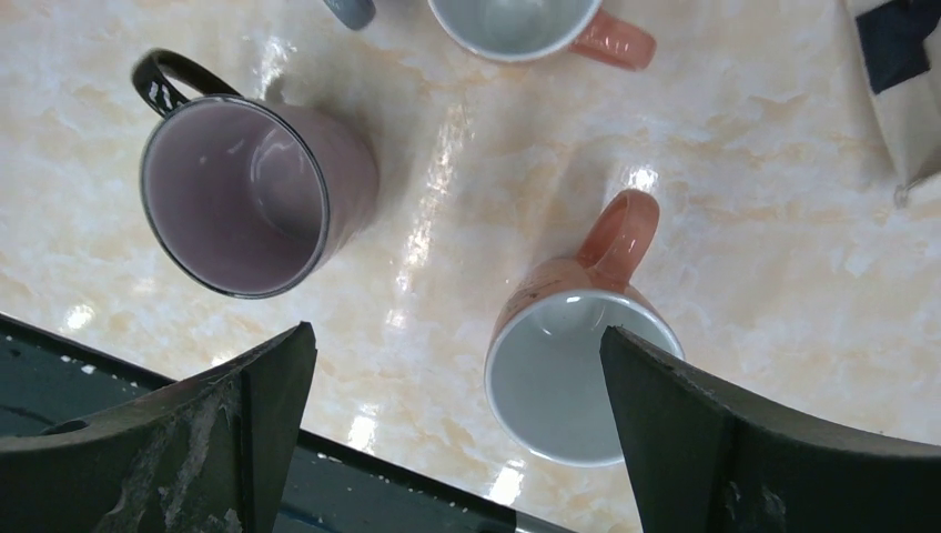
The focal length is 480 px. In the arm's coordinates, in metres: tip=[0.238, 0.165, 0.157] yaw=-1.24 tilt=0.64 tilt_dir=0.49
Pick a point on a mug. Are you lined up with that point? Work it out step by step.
Mug: at (260, 177)
Spot straight below the gripper: (491, 246)
Gap right in the image ≈ -0.138 m
Gap up in the image ≈ 0.040 m
Image right, in the arm's axes = (cos(yaw), sin(yaw)) = (cos(-1.24), sin(-1.24)) = (0.325, -0.946)
Image up, in the arm's axes = (-sin(yaw), cos(yaw)) = (0.946, 0.325)
Move = gap right × image right + gap up × image up = -0.138 × (0.325, -0.946) + 0.040 × (0.946, 0.325) = (-0.007, 0.144) m
Goal = tip + move = (0.238, 0.165) + (-0.007, 0.144) = (0.231, 0.309) m
Length of the move = √((-0.007)² + 0.144²) = 0.144 m
Lined up (within 0.02 m)? 0.144 ≥ 0.02, so no
